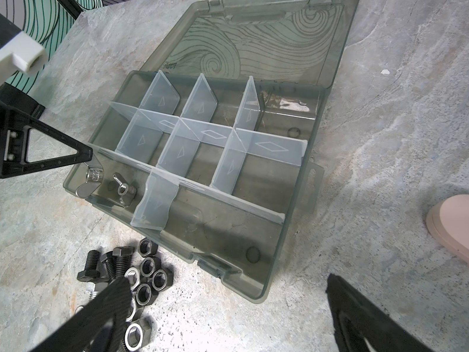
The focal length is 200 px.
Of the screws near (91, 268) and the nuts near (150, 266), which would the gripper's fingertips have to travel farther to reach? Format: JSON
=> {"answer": "screws"}
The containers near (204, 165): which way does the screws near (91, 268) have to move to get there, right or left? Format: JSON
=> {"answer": "right"}
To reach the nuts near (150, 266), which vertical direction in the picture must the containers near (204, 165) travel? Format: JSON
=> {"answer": "down"}
